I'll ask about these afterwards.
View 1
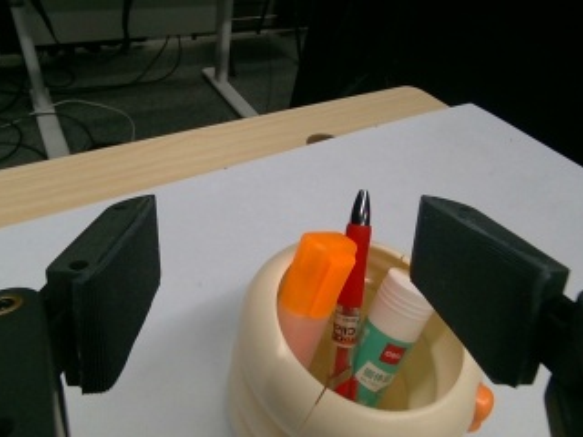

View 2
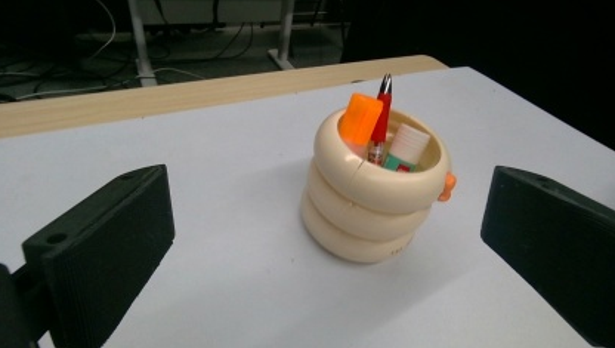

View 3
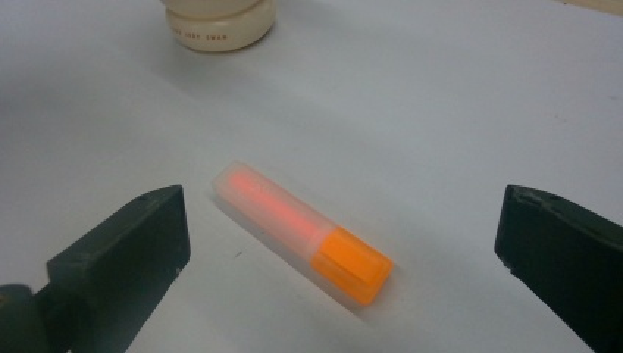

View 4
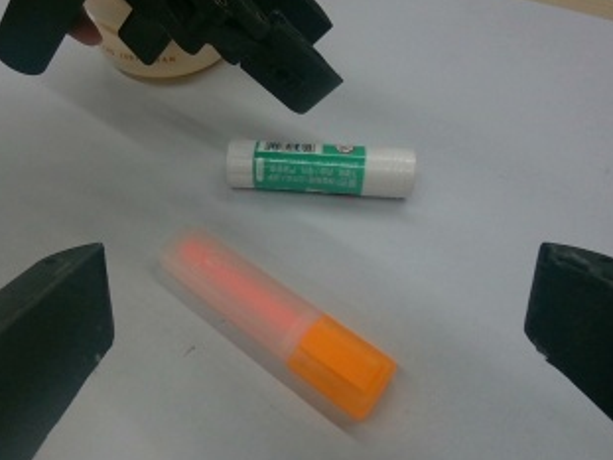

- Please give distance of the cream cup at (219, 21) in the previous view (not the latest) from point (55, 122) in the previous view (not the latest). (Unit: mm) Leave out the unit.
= 153
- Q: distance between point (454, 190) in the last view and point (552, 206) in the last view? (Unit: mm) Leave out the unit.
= 50
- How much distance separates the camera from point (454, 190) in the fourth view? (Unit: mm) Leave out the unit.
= 237
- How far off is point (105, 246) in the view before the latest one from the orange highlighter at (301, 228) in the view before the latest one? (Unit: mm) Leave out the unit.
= 116
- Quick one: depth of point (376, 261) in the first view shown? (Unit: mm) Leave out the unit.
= 201
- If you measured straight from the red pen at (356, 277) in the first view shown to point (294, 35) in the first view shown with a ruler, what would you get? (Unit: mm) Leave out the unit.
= 2485
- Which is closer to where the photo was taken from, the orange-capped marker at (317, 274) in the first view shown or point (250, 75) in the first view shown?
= orange-capped marker at (317, 274) in the first view shown
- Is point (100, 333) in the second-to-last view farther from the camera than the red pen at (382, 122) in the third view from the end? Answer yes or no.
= No
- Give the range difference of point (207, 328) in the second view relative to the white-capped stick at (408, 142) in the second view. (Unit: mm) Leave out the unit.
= -35
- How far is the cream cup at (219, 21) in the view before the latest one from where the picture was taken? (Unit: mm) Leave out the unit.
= 264
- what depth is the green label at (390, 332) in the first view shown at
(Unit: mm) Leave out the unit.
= 184
